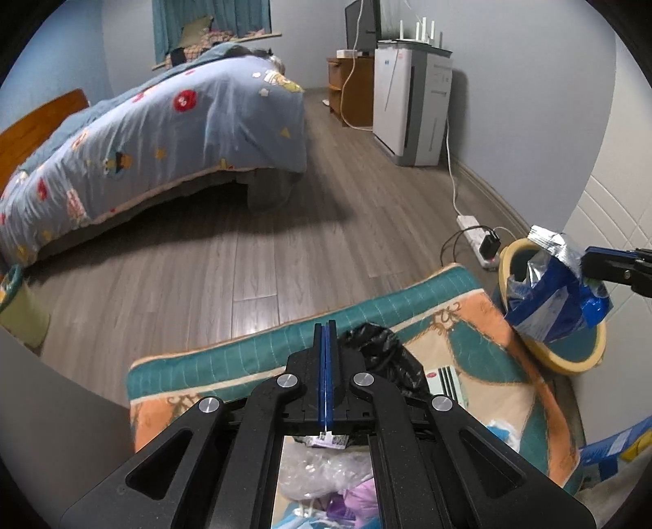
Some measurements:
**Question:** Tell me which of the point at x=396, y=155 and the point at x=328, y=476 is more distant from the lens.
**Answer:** The point at x=396, y=155

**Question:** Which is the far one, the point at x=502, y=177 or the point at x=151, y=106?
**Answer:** The point at x=502, y=177

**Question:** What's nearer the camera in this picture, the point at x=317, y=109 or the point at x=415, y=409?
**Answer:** The point at x=415, y=409

